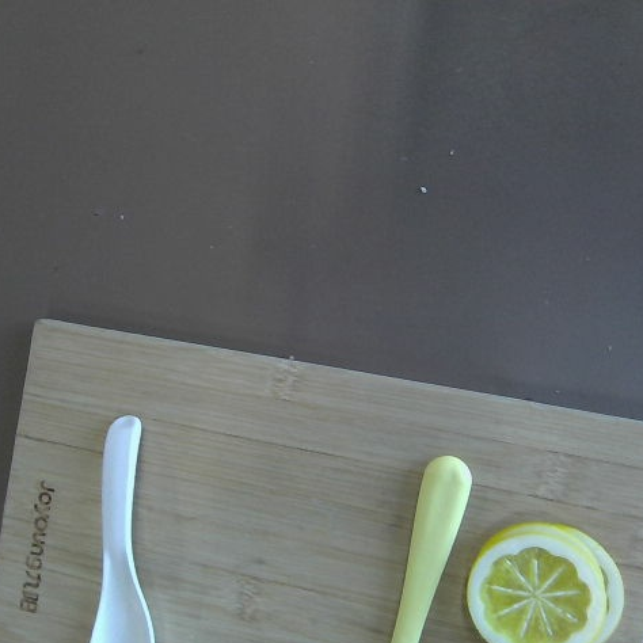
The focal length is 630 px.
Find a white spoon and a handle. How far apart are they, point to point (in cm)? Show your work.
White spoon: pixel (122, 627), depth ≈ 31.7 cm
Handle: pixel (125, 433), depth ≈ 32.0 cm
Gap in the image plane ≈ 9.7 cm
Depth gap = 32.0 - 31.7 = 0.3 cm
Straight-line distance = sqrt(gap in the image plane^2 + depth gap^2) = sqrt(9.7^2 + 0.3^2) = 9.7 cm
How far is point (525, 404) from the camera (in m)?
0.298
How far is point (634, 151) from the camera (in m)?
0.308
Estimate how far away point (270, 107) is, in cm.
34.1
